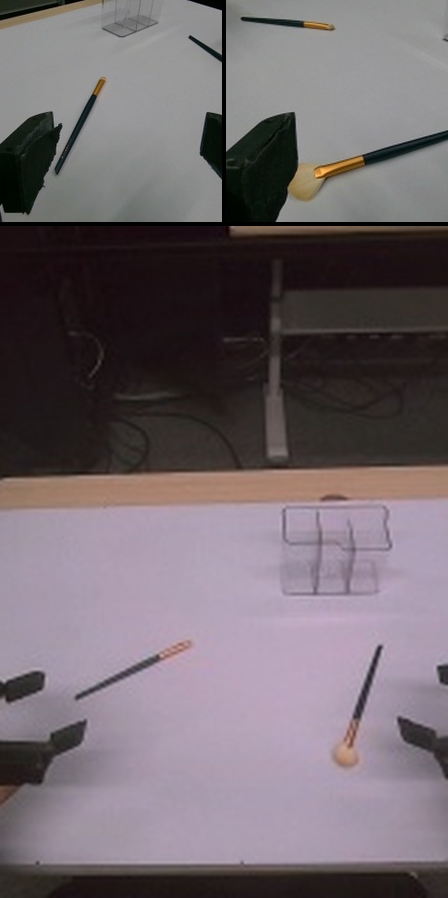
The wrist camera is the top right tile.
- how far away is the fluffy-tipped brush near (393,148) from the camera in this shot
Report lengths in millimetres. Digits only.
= 190
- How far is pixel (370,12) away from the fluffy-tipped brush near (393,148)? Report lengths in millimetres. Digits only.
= 255
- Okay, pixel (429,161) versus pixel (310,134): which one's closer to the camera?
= pixel (429,161)
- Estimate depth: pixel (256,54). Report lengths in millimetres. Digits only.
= 331
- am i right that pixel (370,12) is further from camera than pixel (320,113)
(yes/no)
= Yes
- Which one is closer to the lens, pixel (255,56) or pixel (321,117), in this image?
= pixel (321,117)
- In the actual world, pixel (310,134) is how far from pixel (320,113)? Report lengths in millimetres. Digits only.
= 24
